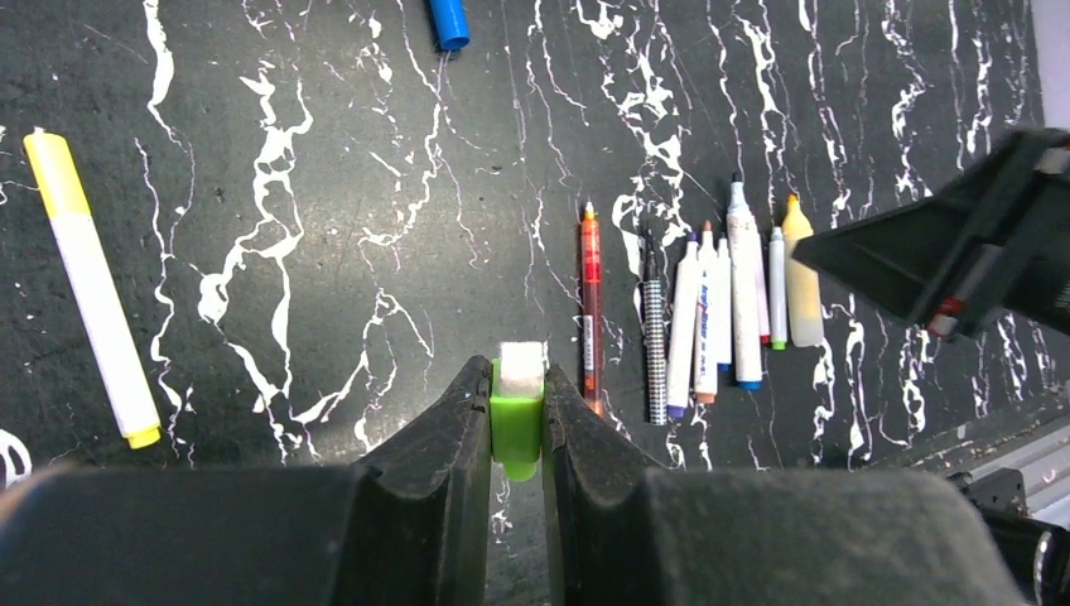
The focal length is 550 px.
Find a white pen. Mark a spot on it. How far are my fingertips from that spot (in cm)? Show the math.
Where the fingertips would meet: pixel (516, 373), depth ≈ 14.9 cm
White pen: pixel (707, 253), depth ≈ 33.7 cm
Forward = object depth - fingertip depth = 33.7 - 14.9 = 18.8 cm
Right of the fingertips ≈ 11.5 cm
Down from the fingertips ≈ -5.2 cm
Distance = √(forward² + right² + down²) = √(18.8² + 11.5² + (-5.2)²) = 22.6 cm
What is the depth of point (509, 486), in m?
0.283
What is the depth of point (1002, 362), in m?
0.494
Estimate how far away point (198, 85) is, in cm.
22.9
